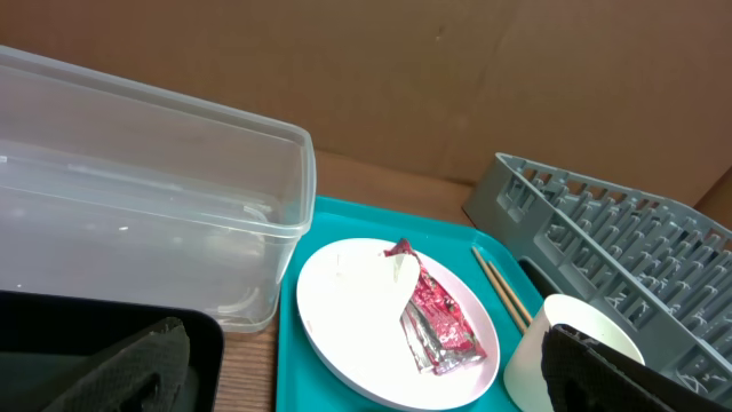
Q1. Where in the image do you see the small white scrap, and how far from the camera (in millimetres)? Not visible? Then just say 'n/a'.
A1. column 400, row 263, 314 mm

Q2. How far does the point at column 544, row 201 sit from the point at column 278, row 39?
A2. 420 mm

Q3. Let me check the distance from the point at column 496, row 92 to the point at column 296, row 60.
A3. 328 mm

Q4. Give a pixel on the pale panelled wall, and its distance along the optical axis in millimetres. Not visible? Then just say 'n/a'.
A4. n/a

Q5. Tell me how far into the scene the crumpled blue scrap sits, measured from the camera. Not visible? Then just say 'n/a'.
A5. n/a

